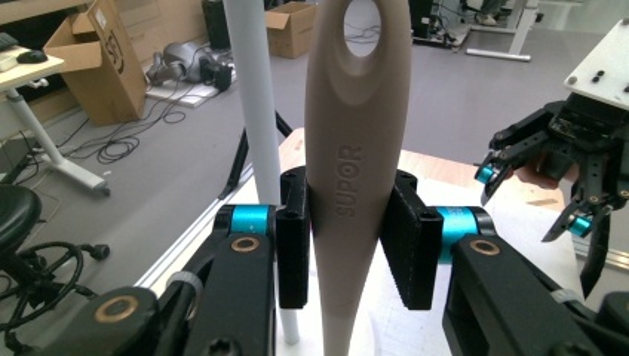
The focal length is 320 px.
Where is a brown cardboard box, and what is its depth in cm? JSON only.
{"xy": [101, 73], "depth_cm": 183.9}
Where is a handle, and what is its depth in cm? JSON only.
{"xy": [356, 85], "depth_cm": 7.3}
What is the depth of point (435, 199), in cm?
60.2
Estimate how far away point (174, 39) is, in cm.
280.0
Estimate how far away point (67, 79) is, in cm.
182.1
